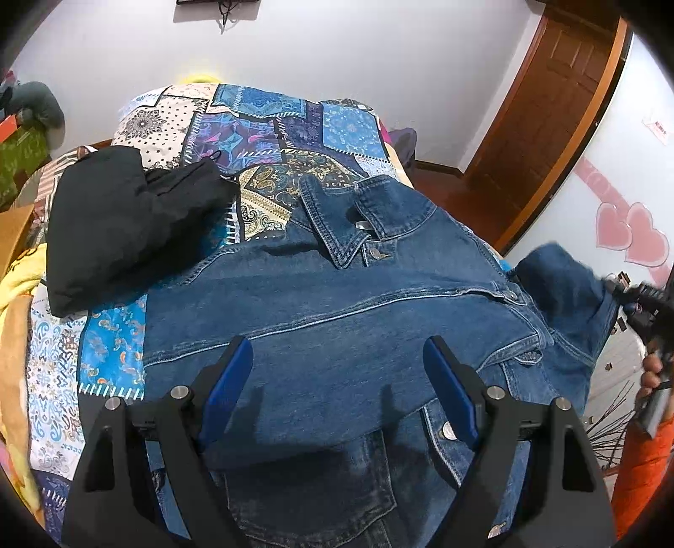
Let me know the depth of the blue patchwork quilt at [270, 127].
=> 0.494 m
What's the camera's distance to the crumpled black garment at [127, 224]?
=> 0.208 m
What is the depth value of the blue denim jacket at [337, 321]?
=> 0.215 m
Distance of the point at [234, 181] from the lens?
=> 0.304 m
the point at [213, 335] further than 0.31 m from cam
Return a boolean.
=> false
Quick one: depth of the point at [481, 81]?
=> 1.328 m
